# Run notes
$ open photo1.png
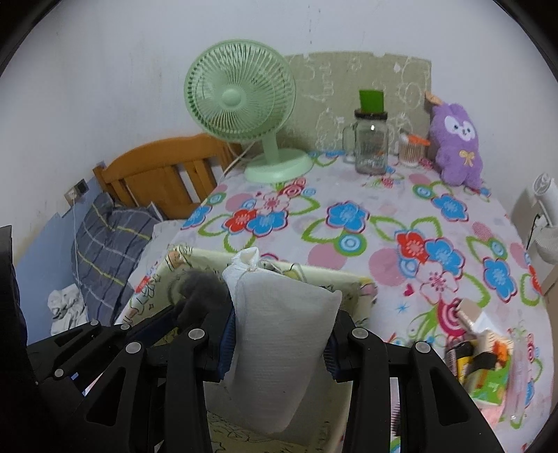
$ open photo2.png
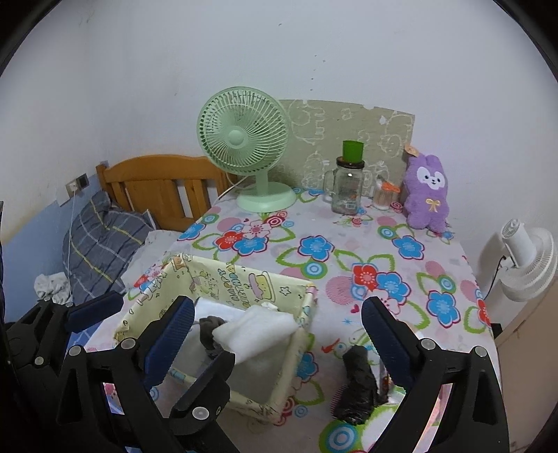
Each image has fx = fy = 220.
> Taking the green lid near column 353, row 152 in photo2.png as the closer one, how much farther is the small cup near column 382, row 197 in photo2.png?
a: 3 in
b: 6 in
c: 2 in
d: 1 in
a: 3 in
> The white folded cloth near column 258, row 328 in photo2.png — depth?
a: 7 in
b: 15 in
a: 7 in
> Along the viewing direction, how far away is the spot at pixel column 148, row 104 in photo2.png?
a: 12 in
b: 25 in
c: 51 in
b: 25 in
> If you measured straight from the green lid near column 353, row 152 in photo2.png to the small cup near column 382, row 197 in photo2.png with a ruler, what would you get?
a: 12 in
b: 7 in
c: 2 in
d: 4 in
b: 7 in
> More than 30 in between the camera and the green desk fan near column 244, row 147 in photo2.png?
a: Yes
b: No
b: No
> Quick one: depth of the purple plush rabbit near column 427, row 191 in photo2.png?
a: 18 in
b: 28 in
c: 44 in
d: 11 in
a: 18 in
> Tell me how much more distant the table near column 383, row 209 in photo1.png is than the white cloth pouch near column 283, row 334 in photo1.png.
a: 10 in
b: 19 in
a: 10 in
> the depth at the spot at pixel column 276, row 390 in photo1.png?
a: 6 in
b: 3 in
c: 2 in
b: 3 in
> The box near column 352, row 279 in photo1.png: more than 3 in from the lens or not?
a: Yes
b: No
a: Yes
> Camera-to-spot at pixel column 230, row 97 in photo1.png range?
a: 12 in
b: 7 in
a: 12 in
